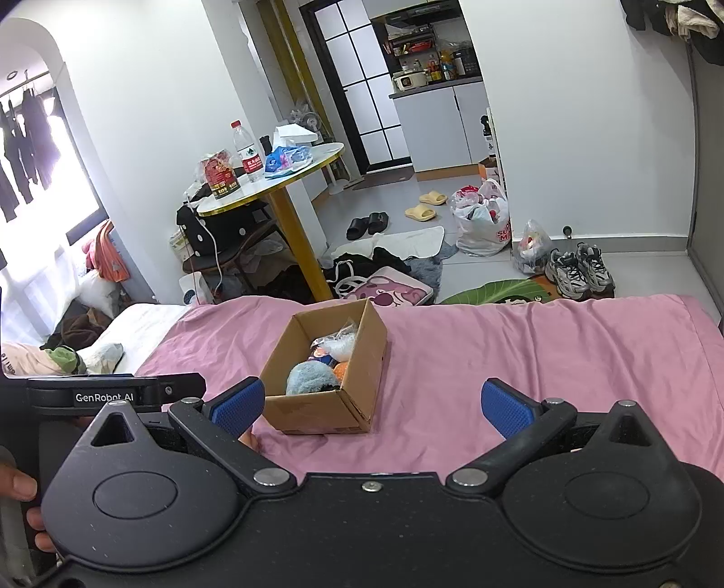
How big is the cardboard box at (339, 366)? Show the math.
Physical span ≈ 18.3 cm
Endpoints: (264, 368), (381, 366)
Apparent span = √((381 − 264)² + (368 − 366)²) = 117 px
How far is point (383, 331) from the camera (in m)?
0.566
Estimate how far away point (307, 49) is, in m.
2.574
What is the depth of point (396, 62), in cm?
240.1
